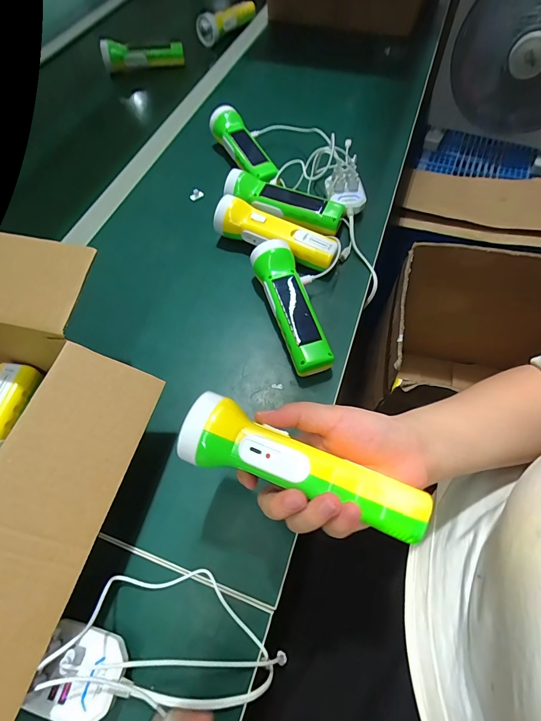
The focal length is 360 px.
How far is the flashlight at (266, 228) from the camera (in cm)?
47.3
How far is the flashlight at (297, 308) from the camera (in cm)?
41.6
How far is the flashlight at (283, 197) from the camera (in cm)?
50.0
